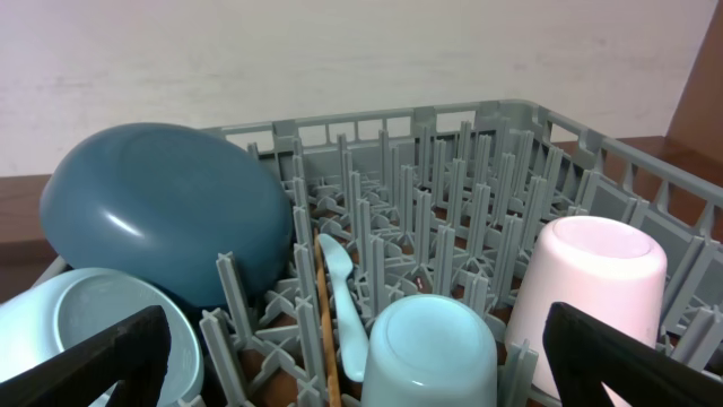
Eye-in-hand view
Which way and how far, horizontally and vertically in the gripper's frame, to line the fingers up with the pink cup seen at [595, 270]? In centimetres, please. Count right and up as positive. +11.4, -3.2
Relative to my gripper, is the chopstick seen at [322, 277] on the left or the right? left
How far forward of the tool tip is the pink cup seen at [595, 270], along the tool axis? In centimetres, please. 7.5
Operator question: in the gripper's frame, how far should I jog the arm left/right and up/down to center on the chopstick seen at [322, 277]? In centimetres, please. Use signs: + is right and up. -3.3, -12.8
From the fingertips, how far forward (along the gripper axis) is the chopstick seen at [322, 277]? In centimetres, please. 20.1
